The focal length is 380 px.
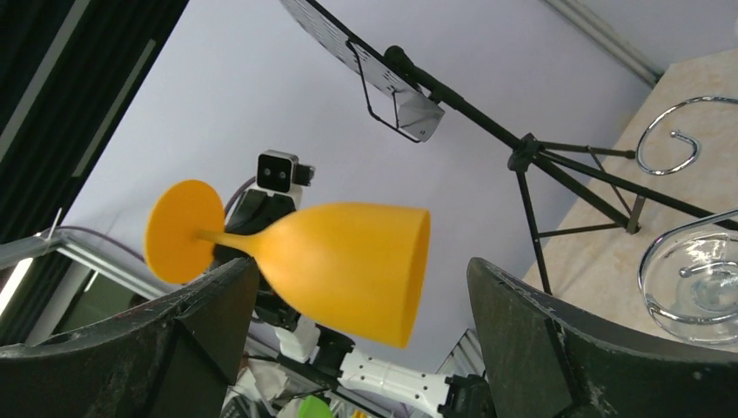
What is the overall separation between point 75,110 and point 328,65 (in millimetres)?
2191

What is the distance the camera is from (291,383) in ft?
2.887

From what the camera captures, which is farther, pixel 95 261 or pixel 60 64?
pixel 60 64

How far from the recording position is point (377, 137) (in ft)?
2.718

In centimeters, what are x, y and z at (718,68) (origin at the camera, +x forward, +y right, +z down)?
(68.7, 64.4, -26.4)

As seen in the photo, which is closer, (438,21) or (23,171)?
(438,21)

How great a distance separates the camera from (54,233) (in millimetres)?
767

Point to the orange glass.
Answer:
[349,261]

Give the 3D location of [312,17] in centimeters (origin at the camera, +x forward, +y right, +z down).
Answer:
(45.5, -6.9, -23.5)

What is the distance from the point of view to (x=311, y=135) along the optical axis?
2.671ft

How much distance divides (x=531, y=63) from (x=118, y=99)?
2.633 meters

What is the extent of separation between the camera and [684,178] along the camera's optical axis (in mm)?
621

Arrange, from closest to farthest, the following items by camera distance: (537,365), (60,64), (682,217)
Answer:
1. (537,365)
2. (682,217)
3. (60,64)

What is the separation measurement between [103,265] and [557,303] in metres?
0.938

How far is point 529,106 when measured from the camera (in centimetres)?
85.1

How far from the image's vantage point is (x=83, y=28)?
1.913m

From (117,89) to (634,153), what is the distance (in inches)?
110.40

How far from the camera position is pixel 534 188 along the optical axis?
2.904 ft
